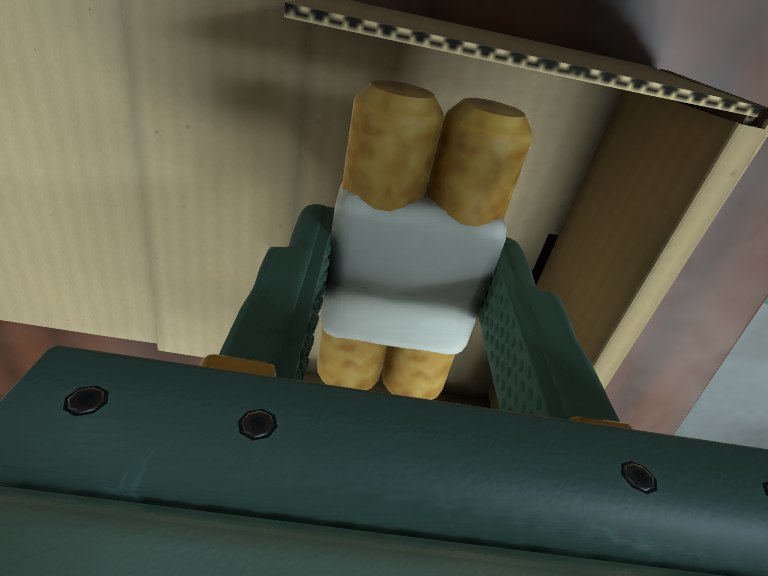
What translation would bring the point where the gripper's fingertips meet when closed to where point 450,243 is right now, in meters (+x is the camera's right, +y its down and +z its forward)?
(0.010, 0.001, -0.026)

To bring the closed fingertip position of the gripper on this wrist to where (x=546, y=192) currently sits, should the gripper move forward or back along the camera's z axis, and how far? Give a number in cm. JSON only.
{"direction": "forward", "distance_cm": 4.1}

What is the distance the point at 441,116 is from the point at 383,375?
3.53 inches

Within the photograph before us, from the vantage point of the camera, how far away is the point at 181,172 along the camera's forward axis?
19.2 centimetres

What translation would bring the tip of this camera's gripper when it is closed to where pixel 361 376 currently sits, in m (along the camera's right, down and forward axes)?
(-0.015, 0.042, 0.004)

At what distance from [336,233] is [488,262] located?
0.139ft

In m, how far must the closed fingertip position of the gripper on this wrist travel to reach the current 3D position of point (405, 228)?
0.029

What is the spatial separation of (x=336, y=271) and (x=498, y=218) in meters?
0.047

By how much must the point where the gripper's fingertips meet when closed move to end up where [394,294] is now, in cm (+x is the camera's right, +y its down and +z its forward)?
(-0.5, 1.5, -1.7)

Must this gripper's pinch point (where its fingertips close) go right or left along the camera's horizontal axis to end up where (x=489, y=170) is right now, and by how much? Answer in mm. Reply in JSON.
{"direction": "right", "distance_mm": 18}

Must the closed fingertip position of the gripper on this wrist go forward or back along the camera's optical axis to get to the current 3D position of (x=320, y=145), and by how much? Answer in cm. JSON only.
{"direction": "forward", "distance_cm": 3.3}

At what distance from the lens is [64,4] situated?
0.524 feet

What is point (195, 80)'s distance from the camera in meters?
0.172

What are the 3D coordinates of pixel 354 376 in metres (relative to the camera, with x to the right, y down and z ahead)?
(-0.010, 0.029, 0.155)

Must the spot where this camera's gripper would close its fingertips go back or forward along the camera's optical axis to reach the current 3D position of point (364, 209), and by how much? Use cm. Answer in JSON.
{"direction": "back", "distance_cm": 3.0}

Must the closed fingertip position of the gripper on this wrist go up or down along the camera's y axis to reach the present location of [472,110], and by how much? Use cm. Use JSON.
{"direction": "up", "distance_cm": 3.0}

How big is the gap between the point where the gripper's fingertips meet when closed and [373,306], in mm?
25

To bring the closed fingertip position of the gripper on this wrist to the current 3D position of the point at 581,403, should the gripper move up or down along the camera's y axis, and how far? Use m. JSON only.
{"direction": "down", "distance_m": 0.035}

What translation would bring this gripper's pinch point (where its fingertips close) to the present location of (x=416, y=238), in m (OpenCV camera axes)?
(0.001, 0.000, -0.027)

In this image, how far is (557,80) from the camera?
6.67 inches
